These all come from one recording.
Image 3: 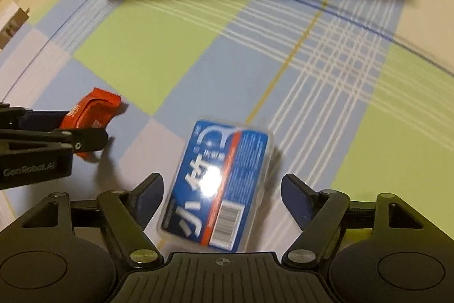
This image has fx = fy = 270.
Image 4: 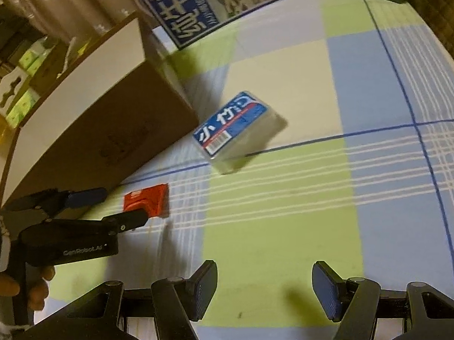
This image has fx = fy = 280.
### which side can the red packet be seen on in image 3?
left

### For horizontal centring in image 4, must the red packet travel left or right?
right

